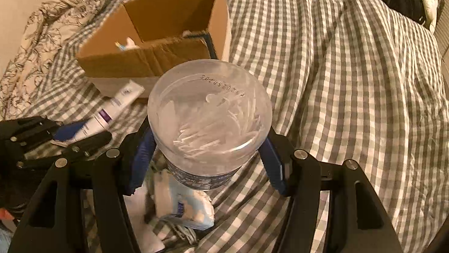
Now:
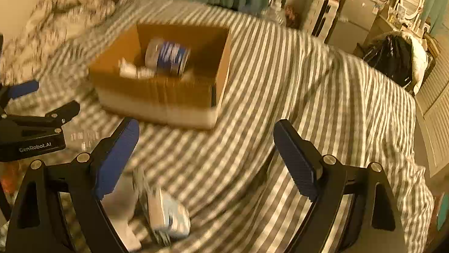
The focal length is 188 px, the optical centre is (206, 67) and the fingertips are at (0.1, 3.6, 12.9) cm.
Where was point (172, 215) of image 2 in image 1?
[184, 202]
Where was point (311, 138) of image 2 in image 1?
[340, 86]
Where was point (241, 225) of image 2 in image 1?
[277, 205]
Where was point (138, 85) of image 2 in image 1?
[126, 58]
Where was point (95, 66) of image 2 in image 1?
[83, 54]
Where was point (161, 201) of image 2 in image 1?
[169, 187]
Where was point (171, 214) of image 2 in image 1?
[183, 201]
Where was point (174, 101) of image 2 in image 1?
[168, 65]
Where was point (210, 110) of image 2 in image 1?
[211, 66]
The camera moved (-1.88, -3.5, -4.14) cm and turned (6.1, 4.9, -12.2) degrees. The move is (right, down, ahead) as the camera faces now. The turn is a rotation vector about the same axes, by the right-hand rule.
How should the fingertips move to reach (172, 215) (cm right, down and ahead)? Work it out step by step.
Match in image 1: (184, 202)
Lens distortion: noticeable, but triangulation still works here
With the camera's turn undone = (184, 202) rotated by (-6.1, -4.9, 12.2) degrees = (131, 228)
Disparity in x = 131 − 172 = -41 px
Pixels from centre = 131 − 206 = -75 px
Depth = (focal length × move right − pixels from centre × move ahead) / disparity = (188 × (-1.88) − (-75) × (-4.14)) / (-41) = (-353.44 − 310.5) / (-41) = -663.94 / (-41) = 16.2 cm
Right of the camera ≈ -3.9 cm
Down from the camera ≈ 16.8 cm
Offset = (right, down, depth) − fingertips = (-3.9, 16.8, 16.2) − (0.1, 3.6, 12.9) = (-4.0, 13.2, 3.3) cm
Would closing now pinch that exact spot? no
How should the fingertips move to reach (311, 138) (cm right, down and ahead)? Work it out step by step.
Match in image 1: (340, 86)
Lens distortion: too large to triangulate
Estimated depth ≈ 27.4 cm
Right of the camera ≈ 18.2 cm
Down from the camera ≈ 12.4 cm
Offset = (right, down, depth) − fingertips = (18.2, 12.4, 27.4) − (0.1, 3.6, 12.9) = (18.1, 8.8, 14.5) cm
Would closing now pinch that exact spot? no
